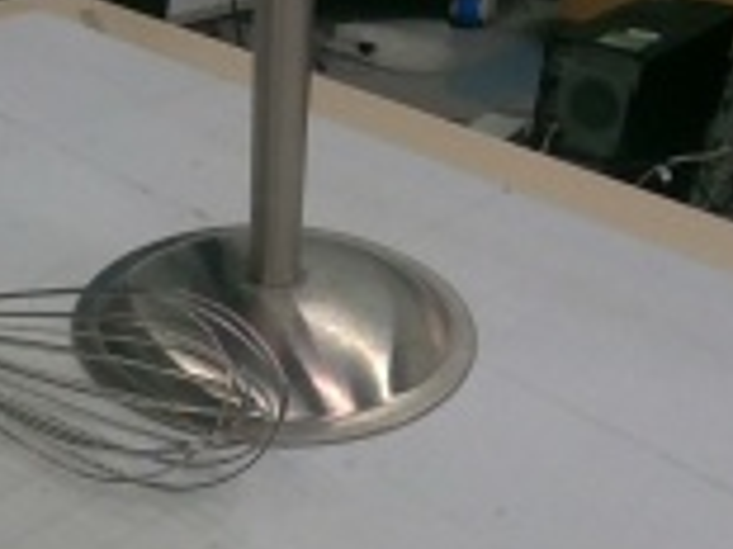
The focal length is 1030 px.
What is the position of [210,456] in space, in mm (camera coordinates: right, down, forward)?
(-49, 56, 312)

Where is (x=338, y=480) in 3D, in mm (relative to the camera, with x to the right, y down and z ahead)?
(-9, 62, 308)

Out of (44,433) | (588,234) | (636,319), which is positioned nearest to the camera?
(44,433)

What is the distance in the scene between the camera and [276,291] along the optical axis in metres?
0.382

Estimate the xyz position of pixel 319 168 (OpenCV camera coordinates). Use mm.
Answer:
(-25, -51, 510)

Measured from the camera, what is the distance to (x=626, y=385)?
0.366 meters

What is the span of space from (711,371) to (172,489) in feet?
0.641

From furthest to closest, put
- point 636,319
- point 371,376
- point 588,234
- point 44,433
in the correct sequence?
point 588,234 → point 636,319 → point 371,376 → point 44,433

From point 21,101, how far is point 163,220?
0.169 meters

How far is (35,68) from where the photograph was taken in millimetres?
607

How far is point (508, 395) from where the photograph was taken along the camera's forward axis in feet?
1.167

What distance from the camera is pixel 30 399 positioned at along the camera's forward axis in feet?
1.079

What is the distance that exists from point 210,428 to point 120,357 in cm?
4.8

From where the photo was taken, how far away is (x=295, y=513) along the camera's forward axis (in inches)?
11.54

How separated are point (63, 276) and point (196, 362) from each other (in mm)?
88

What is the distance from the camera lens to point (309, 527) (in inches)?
11.35

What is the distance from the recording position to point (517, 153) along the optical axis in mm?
557

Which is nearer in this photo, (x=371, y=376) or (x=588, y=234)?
(x=371, y=376)

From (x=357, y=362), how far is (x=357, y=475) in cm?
5.2

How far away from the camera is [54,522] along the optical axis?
27.8 centimetres

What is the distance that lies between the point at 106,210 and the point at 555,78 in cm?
141.5

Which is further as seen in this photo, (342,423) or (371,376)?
(371,376)

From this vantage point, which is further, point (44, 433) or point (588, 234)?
point (588, 234)
